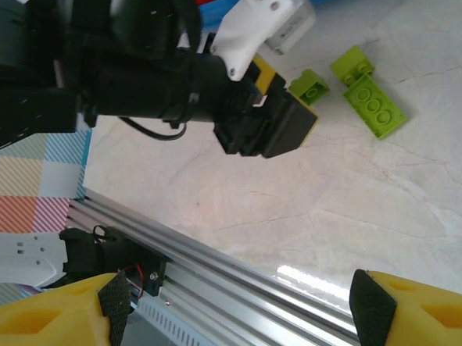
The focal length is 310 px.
Of the gripper's right or left sides in the wrist camera view, which one lacks the lime green brick near (352, 65)?
left
To set a sponge in the same half of the image as the lime green lego near (309, 87), should the robot put it in the left or right half?
right
